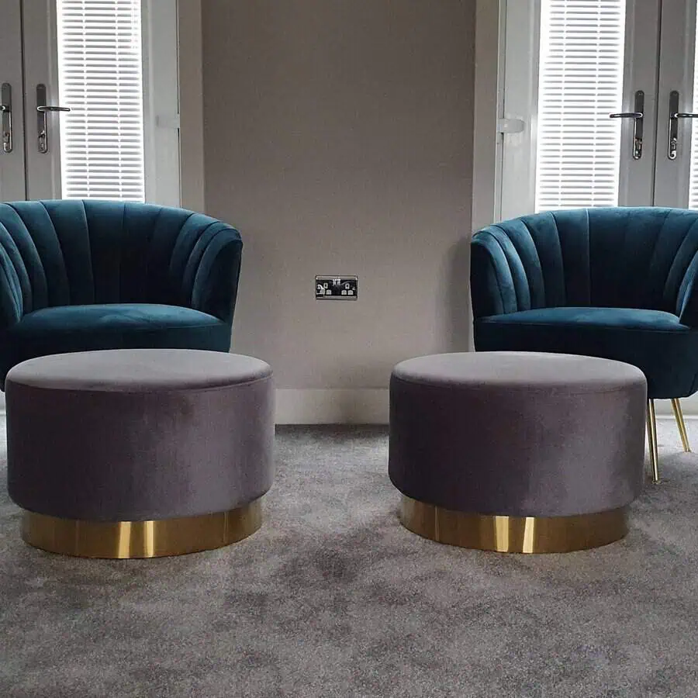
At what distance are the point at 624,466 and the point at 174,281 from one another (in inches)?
72.3

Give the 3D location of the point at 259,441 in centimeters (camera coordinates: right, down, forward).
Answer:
(-20, 20, 192)

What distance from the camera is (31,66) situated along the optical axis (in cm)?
355

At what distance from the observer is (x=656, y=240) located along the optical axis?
3.16 m

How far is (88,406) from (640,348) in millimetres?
1662

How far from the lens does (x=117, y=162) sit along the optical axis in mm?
3635

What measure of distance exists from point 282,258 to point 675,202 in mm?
1676

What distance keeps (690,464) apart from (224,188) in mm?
1985

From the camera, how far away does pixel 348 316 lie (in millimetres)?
3488

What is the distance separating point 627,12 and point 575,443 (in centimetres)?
248

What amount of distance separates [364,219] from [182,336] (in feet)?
3.43

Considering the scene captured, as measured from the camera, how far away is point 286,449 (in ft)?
9.73

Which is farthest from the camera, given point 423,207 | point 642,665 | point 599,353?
point 423,207

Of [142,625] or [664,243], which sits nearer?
[142,625]

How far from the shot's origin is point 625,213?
3256mm

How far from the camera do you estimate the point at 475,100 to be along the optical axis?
3.40 metres

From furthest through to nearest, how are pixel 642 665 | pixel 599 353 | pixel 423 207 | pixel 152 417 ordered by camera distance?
pixel 423 207 > pixel 599 353 > pixel 152 417 > pixel 642 665

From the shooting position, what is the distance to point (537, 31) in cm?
362

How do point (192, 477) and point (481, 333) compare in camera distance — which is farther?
point (481, 333)

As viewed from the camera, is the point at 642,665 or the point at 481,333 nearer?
the point at 642,665

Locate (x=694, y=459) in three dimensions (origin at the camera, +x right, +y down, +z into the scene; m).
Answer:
(1.14, 0.37, 2.88)

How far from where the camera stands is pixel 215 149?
3.42 m

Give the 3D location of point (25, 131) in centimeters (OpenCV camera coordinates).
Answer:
(-133, -89, 358)
